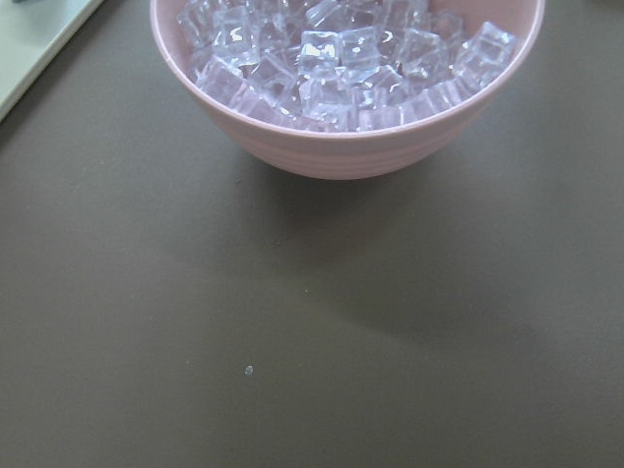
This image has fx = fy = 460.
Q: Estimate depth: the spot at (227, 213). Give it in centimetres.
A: 29.1 cm.
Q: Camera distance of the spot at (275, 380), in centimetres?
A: 24.7 cm.
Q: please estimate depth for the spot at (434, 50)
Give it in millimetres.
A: 262 mm.
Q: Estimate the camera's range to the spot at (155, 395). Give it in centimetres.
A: 25.0 cm.
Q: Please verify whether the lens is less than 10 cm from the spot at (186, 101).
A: No.
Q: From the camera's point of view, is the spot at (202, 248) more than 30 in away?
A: No.
